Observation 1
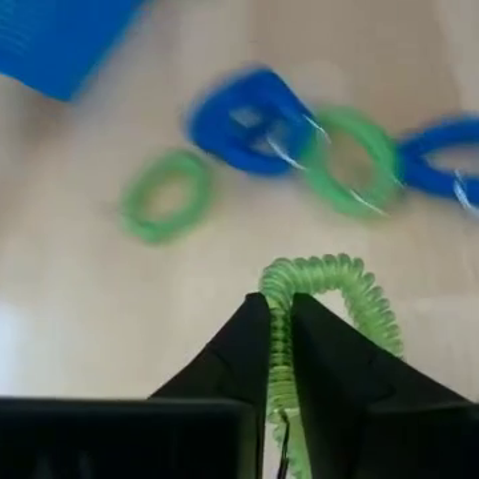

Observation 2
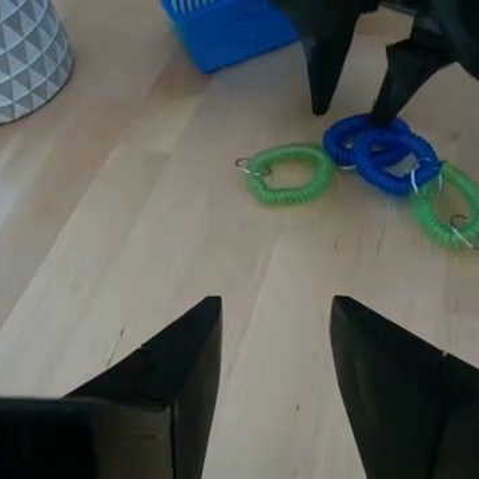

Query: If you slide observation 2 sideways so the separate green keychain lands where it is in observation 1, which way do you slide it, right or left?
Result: left
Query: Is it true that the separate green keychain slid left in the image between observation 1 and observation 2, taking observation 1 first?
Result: no
